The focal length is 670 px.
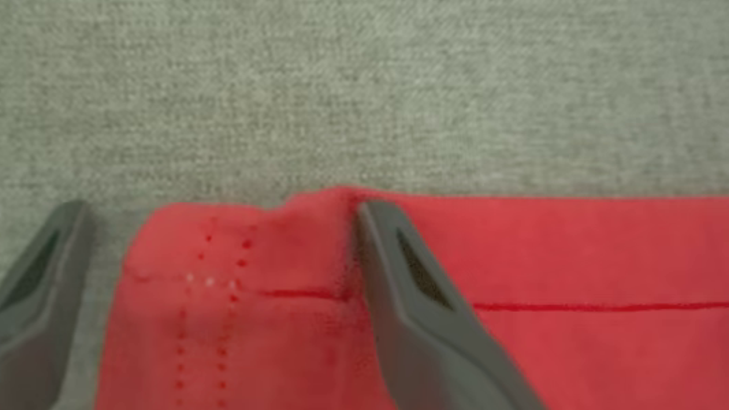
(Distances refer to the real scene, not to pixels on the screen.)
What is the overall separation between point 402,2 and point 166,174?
1.84 inches

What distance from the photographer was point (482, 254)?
0.350 feet

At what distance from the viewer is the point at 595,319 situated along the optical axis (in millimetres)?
110

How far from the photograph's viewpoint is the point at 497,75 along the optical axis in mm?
111

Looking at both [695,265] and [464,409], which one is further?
[695,265]

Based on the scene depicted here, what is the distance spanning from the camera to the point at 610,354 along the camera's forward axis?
11.1cm

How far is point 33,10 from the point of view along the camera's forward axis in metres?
0.090

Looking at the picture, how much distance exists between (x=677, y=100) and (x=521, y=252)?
0.039m

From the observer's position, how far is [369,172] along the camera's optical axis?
0.103 meters

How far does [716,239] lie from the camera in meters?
0.117

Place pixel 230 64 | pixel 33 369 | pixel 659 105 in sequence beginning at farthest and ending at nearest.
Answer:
pixel 659 105 > pixel 230 64 > pixel 33 369

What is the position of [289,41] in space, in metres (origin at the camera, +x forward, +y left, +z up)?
(0.101, 0.011, 0.025)

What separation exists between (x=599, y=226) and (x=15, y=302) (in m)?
0.086

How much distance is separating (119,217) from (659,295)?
0.083 meters

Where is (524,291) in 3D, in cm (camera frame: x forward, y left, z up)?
(10.8, -2.3, -1.3)

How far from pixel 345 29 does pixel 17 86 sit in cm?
5.1

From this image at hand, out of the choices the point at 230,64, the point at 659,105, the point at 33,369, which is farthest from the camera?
the point at 659,105

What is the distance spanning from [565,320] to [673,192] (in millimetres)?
29

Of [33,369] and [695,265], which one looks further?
[695,265]

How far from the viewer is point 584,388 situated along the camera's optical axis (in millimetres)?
109

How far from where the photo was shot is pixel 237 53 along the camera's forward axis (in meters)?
0.099

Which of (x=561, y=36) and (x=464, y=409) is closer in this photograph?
(x=464, y=409)

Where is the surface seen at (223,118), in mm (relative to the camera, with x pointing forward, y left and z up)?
(97, 21, 13)
